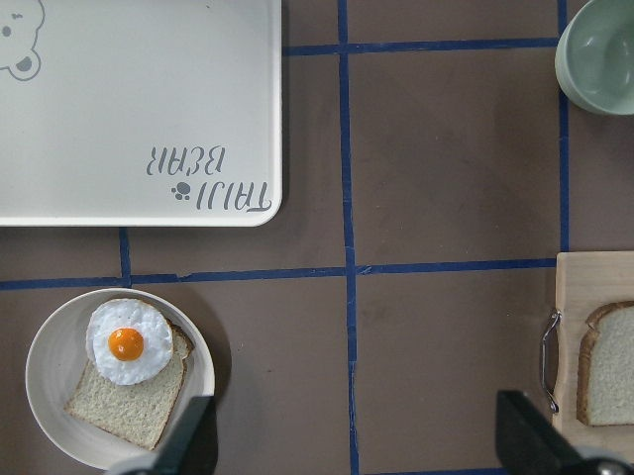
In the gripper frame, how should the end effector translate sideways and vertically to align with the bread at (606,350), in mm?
Right: 293 millimeters, then down: 93 millimeters

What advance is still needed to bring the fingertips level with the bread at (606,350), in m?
Approx. 0.318 meters

